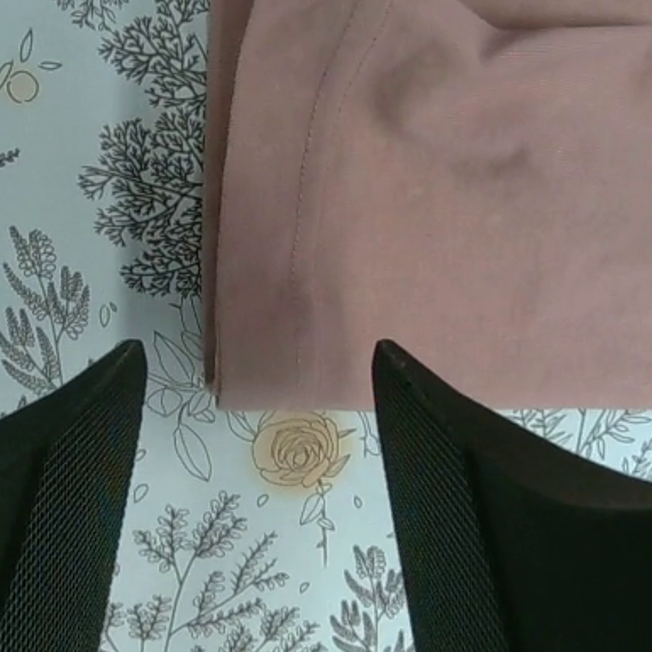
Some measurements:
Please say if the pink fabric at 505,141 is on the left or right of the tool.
right
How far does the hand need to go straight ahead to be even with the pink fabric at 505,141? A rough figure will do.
6 cm
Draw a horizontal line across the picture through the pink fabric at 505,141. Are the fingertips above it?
no
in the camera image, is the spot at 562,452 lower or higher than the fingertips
lower
